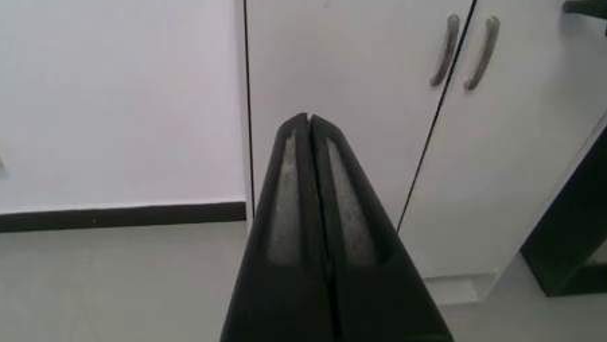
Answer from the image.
Which one is more distant from the lens: the point at [178, 14] or the point at [193, 124]?
point at [193, 124]

Which one is more distant from the lens: the point at [547, 97] or the point at [366, 41]?
point at [547, 97]

Roughly how far is the point at [366, 41] from the point at [368, 138] in the actual scene (inches)? Digits only.
6.8

what depth is the point at [249, 154] at
Answer in inches. Digits only.
25.9

